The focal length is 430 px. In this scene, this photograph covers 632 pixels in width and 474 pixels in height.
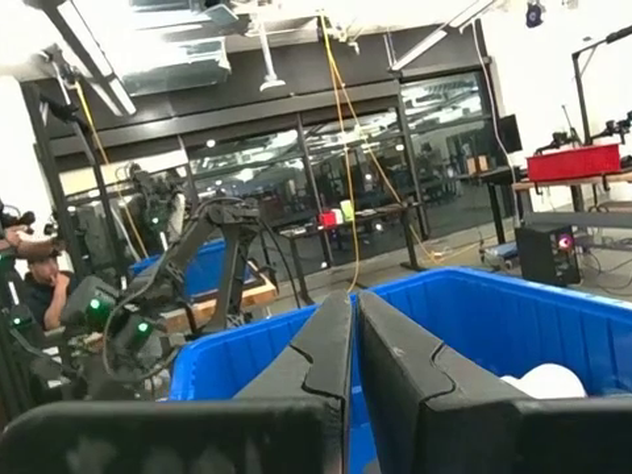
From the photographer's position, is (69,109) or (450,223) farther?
(450,223)

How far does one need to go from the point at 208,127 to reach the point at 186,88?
17.72 inches

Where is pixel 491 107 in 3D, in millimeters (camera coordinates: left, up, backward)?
(-2123, 1566, -5121)

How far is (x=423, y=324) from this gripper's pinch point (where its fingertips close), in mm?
598

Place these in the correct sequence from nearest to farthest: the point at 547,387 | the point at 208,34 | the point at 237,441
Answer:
the point at 237,441, the point at 547,387, the point at 208,34

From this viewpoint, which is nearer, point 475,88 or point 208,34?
point 208,34

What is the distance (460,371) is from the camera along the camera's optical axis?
0.065m

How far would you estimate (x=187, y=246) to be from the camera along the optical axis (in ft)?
2.515

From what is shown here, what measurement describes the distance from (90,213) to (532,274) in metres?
3.844

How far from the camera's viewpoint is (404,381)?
64 millimetres

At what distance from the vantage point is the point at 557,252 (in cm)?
337.7

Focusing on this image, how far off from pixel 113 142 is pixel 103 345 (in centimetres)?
432.8

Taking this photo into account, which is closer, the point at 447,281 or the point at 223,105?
the point at 447,281

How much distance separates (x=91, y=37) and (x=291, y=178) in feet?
8.440

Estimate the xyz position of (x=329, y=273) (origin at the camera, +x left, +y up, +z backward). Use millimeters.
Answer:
(-156, -402, -4801)

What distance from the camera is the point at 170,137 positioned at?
14.912ft

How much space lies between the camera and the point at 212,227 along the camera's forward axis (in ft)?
2.644

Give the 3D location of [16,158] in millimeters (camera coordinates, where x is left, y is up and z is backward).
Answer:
(2490, 651, -3564)

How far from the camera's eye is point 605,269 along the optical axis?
3.519 m

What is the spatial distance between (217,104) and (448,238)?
3043 mm

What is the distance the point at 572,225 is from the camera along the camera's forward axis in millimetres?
3373

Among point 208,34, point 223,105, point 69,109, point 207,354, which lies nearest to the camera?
point 207,354

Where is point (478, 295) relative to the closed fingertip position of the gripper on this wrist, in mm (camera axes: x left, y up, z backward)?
(-217, -65, -491)

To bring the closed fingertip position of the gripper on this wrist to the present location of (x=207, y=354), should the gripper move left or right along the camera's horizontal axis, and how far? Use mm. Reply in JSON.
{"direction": "left", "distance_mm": 161}

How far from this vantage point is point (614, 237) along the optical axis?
3.359m

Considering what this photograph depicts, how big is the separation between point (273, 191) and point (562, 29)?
3534mm

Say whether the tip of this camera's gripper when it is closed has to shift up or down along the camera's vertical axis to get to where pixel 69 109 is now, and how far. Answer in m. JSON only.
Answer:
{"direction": "up", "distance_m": 0.651}
